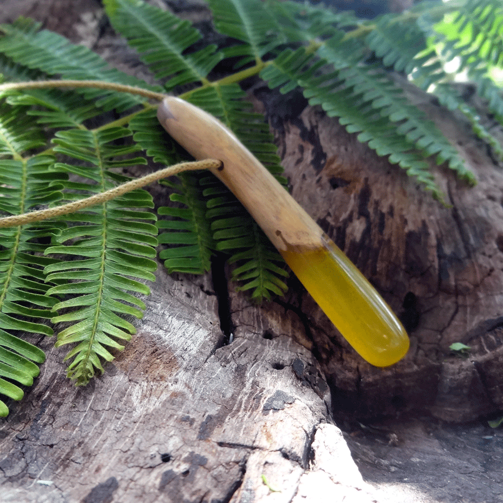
The camera is separated from the translucent yellow resin by 0.101m.
If the driftwood pendant and the fern frond located at column 101, row 252 were placed side by side, the bigger would be the driftwood pendant.
At its longest, the translucent yellow resin measures roughly 0.026m.
Seen from the camera, the driftwood pendant lies at a depth of 0.106m.
The translucent yellow resin is roughly 0.010m across.
Along the camera's viewing axis, the fern frond located at column 101, row 252 is 0.099m out.
The true width of the fern frond located at column 101, row 252 is 0.020m.
